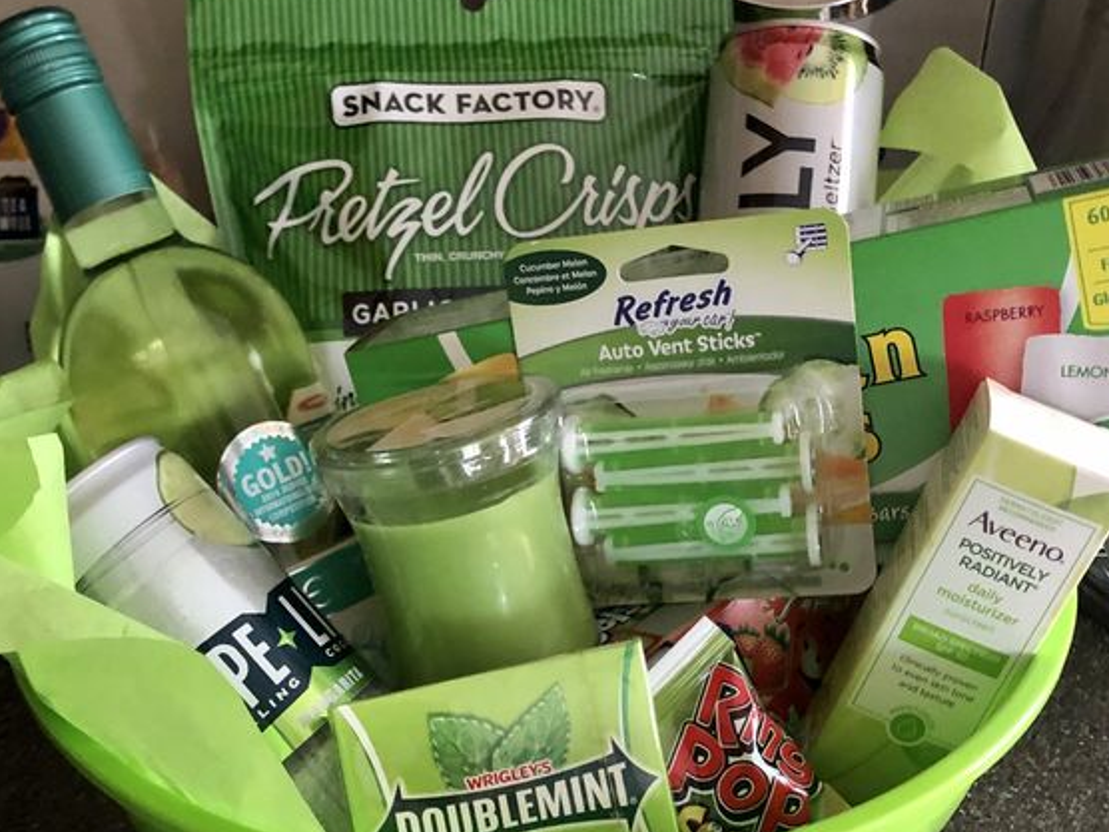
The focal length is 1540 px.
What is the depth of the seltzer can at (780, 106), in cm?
65.2
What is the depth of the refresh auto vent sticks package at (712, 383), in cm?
54.6
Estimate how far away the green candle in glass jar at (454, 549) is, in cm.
50.7
